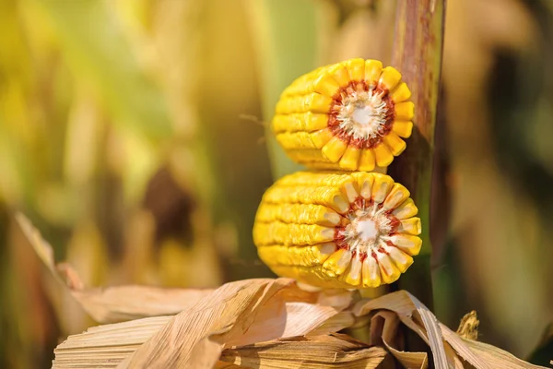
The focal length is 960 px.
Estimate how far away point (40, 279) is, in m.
0.503
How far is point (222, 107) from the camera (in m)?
0.505
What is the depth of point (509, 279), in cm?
51.0
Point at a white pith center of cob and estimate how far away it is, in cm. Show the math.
Location: (368, 231)
Endpoints: (352, 251), (383, 208)
Apparent size = √((383 - 352)² + (251 - 208)²) = 53 px
Actual size ≈ 2.2 cm
Distance = focal length · actual size / apparent size = 960 · 2.2 / 53 = 39.8 cm
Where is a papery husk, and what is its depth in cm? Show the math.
Location: (111, 295)
Endpoints: (16, 218), (178, 312)
Apparent size = √((178 - 16)² + (312 - 218)²) = 187 px
Actual size ≈ 9.2 cm
Distance = focal length · actual size / apparent size = 960 · 9.2 / 187 = 47.2 cm
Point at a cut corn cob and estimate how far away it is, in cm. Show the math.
Location: (338, 229)
Endpoints: (255, 225), (419, 232)
Apparent size = √((419 - 255)² + (232 - 225)²) = 164 px
Actual size ≈ 6.9 cm
Distance = focal length · actual size / apparent size = 960 · 6.9 / 164 = 40.4 cm
